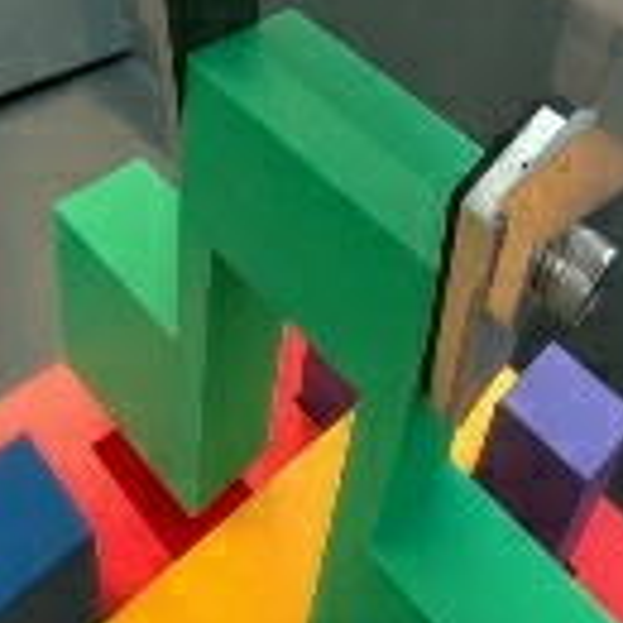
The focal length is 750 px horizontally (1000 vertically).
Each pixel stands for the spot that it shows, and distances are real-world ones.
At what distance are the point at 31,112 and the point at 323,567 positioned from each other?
37.1cm

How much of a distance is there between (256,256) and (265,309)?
0.118 ft

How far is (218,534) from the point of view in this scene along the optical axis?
20.2 cm

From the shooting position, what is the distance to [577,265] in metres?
0.103

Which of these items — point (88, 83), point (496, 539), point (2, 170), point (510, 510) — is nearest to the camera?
point (496, 539)

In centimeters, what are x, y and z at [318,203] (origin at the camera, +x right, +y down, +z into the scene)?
(0.1, -1.3, 12.7)

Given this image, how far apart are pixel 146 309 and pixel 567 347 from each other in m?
0.234

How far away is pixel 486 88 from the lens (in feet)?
1.194

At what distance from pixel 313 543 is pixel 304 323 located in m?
0.081

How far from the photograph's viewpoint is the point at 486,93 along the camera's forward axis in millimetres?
364

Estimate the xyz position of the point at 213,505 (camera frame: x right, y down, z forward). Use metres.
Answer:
(-0.036, 0.053, 0.266)

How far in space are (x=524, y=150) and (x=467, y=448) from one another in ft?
0.455

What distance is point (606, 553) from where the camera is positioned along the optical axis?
254 mm

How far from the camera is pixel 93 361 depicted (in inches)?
8.11

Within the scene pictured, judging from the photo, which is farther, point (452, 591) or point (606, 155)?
point (452, 591)

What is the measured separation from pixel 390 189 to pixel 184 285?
57 mm

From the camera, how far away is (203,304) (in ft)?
0.525

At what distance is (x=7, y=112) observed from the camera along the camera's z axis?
45.6cm

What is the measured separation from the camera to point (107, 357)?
20.0cm

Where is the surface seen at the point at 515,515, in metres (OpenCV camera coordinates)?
(0.060, 0.045, 0.220)

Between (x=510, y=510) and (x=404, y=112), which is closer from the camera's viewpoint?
(x=404, y=112)

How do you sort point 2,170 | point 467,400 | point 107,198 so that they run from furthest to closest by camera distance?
point 2,170
point 107,198
point 467,400

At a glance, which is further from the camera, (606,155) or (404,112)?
(404,112)
